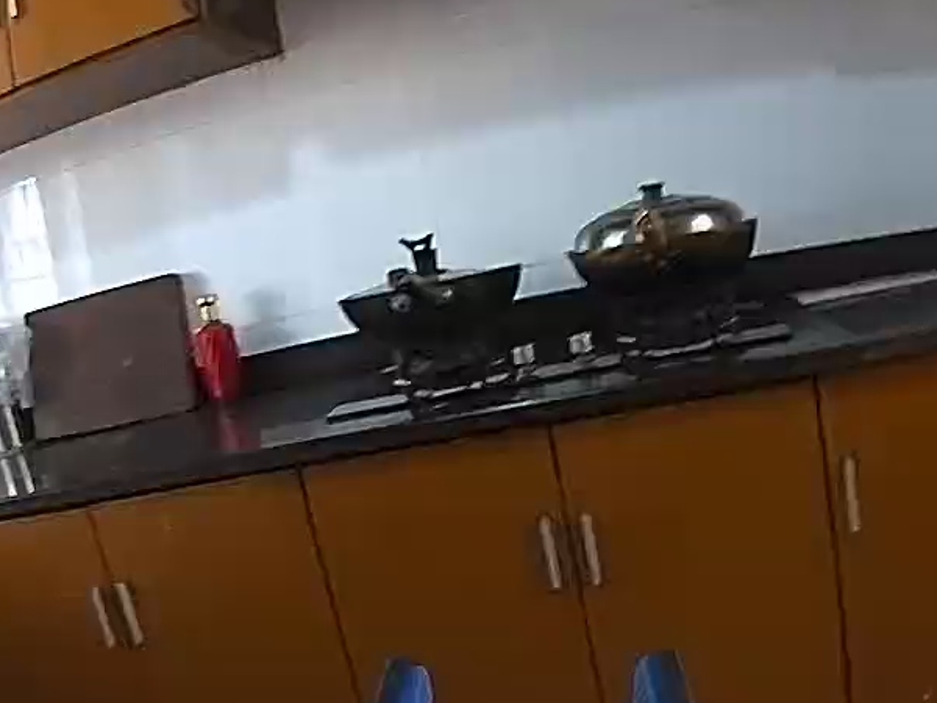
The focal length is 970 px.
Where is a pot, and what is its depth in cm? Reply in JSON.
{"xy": [661, 239], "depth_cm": 147.6}
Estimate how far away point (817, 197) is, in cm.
180.5
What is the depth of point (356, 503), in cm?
141.2
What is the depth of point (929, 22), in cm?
170.7
